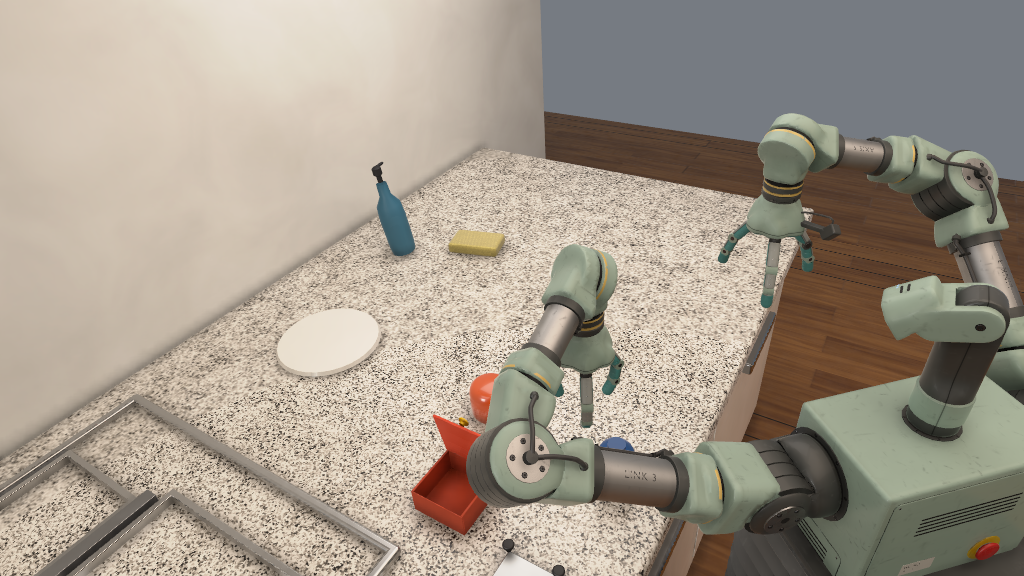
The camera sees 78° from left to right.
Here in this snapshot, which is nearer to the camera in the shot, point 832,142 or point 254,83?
point 832,142

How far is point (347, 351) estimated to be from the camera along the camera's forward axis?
1.591 m

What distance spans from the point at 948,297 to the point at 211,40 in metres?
1.615

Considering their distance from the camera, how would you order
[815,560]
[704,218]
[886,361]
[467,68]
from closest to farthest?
[815,560] → [704,218] → [467,68] → [886,361]

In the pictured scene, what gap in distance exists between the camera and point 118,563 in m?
1.157

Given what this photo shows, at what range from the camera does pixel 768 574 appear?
40.53 inches

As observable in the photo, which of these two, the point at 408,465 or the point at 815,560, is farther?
the point at 408,465

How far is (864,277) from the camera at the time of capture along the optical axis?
331.5 cm

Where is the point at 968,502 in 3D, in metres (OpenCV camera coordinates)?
(0.564, 0.265, 0.779)

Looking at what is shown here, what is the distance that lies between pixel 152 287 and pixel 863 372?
271.9cm

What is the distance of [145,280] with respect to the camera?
1.566 metres

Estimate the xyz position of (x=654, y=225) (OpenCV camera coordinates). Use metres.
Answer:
(0.463, -0.203, 2.047)

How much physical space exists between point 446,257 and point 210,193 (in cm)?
68.1

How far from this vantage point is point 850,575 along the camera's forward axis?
0.835 metres

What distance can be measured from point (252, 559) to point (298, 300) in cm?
82.7

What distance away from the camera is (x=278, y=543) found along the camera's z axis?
1171 millimetres

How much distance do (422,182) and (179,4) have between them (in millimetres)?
1061

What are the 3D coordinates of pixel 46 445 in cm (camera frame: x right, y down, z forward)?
(-104.3, 35.3, 141.2)

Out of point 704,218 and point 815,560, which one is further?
point 704,218

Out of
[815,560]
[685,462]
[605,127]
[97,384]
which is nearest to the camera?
[685,462]

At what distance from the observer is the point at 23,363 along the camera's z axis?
4.522ft

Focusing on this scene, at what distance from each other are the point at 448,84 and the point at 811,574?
6.595 feet

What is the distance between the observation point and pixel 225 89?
1616mm
